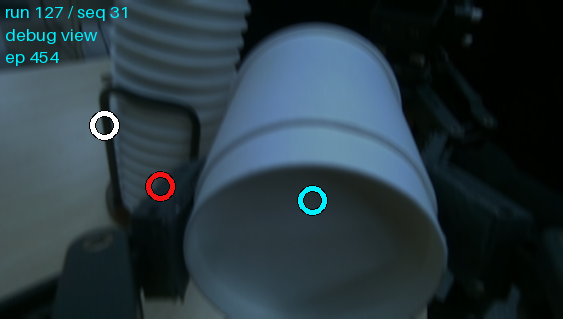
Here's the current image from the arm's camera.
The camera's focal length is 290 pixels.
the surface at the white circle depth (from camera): 20.6 centimetres.
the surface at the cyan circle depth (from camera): 6.5 centimetres.
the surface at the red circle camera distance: 7.9 centimetres.
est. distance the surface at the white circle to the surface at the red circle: 16.2 centimetres.
